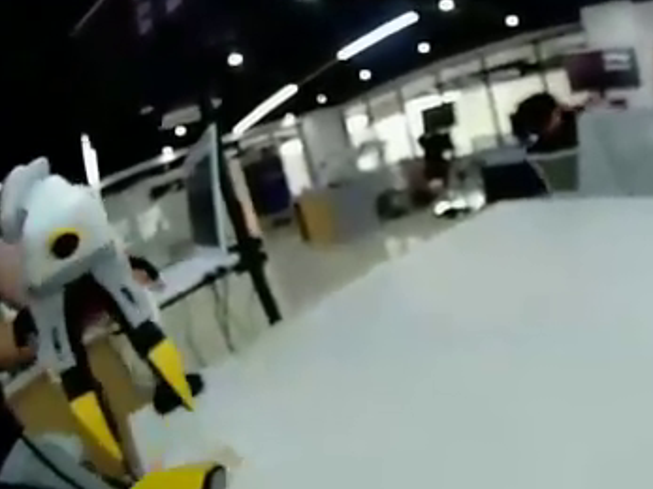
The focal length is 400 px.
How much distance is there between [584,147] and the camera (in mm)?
981

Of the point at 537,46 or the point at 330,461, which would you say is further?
the point at 537,46

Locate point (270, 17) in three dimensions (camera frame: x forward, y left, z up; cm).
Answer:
(379.4, 78.0, 240.2)

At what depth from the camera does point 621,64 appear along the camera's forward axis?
7.099 ft

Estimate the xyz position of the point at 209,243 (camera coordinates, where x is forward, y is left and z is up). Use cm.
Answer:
(79.6, 24.1, 0.7)

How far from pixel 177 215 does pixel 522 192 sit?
4.984m

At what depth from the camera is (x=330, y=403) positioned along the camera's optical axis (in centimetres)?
43.5

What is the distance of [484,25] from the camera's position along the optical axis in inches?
190.84

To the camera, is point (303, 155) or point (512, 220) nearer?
point (512, 220)

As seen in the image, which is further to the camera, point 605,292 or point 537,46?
point 537,46

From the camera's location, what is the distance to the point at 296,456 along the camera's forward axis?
1.180 ft

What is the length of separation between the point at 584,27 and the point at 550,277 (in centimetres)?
513.7

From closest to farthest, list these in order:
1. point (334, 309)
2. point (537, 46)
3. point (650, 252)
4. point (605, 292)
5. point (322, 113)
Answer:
point (605, 292) → point (650, 252) → point (334, 309) → point (537, 46) → point (322, 113)

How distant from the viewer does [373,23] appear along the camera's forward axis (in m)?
4.371

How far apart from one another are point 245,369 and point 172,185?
612.8 centimetres

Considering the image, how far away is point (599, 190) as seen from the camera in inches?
37.62

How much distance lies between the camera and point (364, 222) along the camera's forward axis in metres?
5.607

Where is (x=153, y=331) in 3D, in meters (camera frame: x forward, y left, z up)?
(0.268, 0.130, -0.057)

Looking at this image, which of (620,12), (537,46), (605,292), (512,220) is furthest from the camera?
(537,46)

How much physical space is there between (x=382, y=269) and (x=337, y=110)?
18.565 feet

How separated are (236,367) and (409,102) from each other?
5.884 m

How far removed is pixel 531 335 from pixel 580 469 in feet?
0.721

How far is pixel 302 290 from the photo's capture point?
3.998 meters
